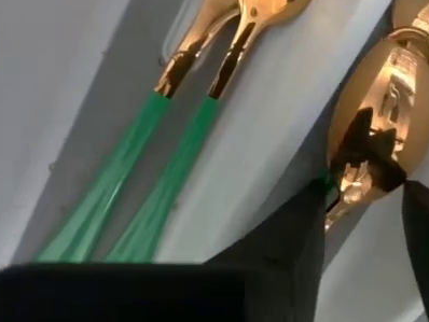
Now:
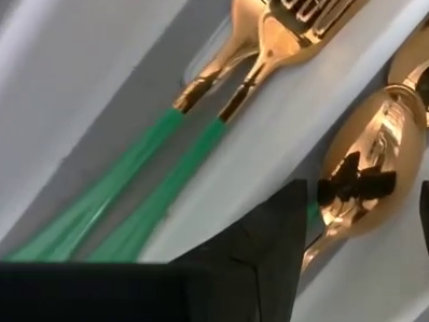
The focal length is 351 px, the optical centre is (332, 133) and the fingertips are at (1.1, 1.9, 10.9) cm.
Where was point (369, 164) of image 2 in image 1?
[382, 119]
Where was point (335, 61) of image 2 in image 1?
[330, 11]
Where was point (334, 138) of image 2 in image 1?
[342, 98]
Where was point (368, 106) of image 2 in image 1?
[374, 57]
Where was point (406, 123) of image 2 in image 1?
[420, 69]
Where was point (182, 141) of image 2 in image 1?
[175, 126]
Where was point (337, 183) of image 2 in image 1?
[349, 146]
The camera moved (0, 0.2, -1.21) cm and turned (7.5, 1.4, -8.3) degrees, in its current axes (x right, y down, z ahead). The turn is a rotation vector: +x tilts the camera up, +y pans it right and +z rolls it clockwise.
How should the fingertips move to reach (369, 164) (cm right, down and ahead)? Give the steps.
Match in image 1: (382, 119)
Lens distortion: small
With the camera's turn undone = (382, 119) rotated by (-7.5, -1.4, 8.3) degrees = (372, 172)
Disparity in y = 172 − 164 = 8 px, too small to triangulate
Estimated depth ≈ 10.5 cm
Right of the camera = (x − centre x) × depth ÷ focal length = (369 − 332) × 10.5 ÷ 351 = 1.1 cm
Down from the camera = (y − centre y) × depth ÷ focal length = (164 − 133) × 10.5 ÷ 351 = 0.9 cm
Offset = (right, down, depth) − fingertips = (1.1, 0.9, 10.5) − (1.1, 1.9, 10.9) = (0.0, -1.0, -0.4) cm
If I closed now, would that point be between the fingertips? maybe
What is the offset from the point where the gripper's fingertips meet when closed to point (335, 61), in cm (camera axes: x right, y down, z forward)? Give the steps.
Match in image 1: (330, 11)
Lens distortion: small
With the camera's turn undone = (330, 11) rotated by (-7.5, -1.4, 8.3) degrees = (335, 61)
Disparity in x = 335 − 335 = 0 px, too small to triangulate
Estimated depth ≈ 10.1 cm
Right of the camera = (x − centre x) × depth ÷ focal length = (335 − 332) × 10.1 ÷ 351 = 0.1 cm
Down from the camera = (y − centre y) × depth ÷ focal length = (61 − 133) × 10.1 ÷ 351 = -2.1 cm
Offset = (right, down, depth) − fingertips = (0.1, -2.1, 10.1) − (1.1, 1.9, 10.9) = (-1.0, -4.0, -0.8) cm
If I closed now, would that point be between the fingertips? no
